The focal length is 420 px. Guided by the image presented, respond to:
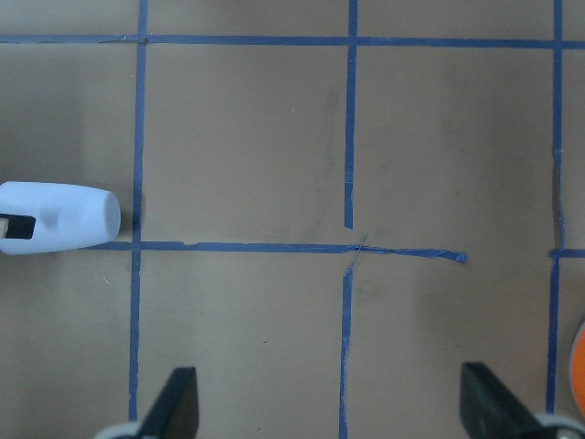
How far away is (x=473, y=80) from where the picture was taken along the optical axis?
484 millimetres

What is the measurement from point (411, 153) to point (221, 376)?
337 mm

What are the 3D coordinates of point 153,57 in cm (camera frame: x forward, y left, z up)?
(48.7, 16.1, 18.8)

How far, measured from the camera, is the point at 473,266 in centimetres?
48.7

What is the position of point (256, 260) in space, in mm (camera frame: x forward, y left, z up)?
(489, 43, -45)

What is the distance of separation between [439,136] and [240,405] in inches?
15.14

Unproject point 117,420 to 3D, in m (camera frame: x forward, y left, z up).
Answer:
(0.492, 0.205, -0.232)

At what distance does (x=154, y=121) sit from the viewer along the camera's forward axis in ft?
1.601

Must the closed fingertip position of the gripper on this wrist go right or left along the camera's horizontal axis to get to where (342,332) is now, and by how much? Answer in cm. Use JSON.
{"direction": "right", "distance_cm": 4.4}

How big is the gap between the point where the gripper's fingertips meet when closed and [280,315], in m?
0.334

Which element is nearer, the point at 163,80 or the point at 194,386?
the point at 194,386

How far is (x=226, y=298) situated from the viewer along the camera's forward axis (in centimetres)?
48.9

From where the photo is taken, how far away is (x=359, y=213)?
487mm

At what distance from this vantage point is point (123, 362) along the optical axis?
49.1cm

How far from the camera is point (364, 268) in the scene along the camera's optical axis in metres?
0.488

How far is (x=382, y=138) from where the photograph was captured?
0.486m

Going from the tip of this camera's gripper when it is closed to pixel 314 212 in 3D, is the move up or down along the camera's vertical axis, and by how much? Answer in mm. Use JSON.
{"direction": "up", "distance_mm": 67}

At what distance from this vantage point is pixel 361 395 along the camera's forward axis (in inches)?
19.28

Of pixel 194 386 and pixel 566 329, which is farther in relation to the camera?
pixel 566 329

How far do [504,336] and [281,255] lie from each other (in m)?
0.272

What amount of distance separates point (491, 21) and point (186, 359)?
52.3cm

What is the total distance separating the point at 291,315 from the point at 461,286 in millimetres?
198

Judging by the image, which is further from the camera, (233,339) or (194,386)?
(233,339)

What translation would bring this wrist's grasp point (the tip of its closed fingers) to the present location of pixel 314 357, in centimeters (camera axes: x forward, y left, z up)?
(32.9, -1.2, -9.9)

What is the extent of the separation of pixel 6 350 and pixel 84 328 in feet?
0.314
